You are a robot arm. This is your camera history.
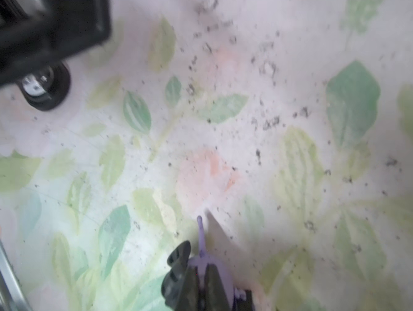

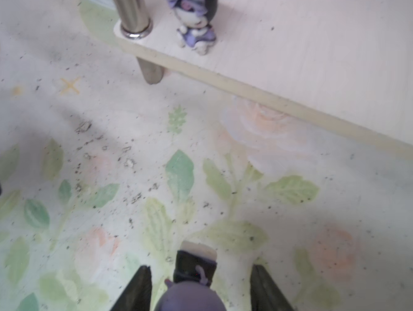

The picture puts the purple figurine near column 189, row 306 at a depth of 3.0 in.
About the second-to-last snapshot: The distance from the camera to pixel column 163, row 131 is 6.0 in.
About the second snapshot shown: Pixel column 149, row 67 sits 9.0 in from the camera.
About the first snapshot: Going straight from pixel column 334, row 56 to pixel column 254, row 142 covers 2.9 in.
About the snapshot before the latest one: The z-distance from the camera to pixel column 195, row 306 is 2.6 in.
